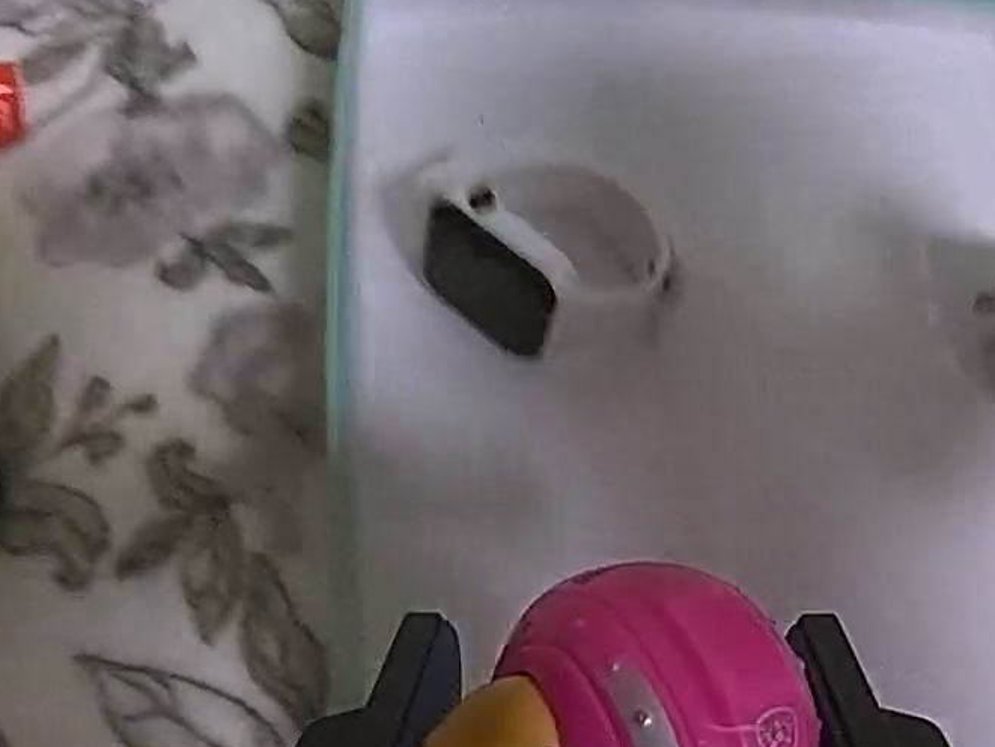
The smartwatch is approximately 5.7 centimeters in width.
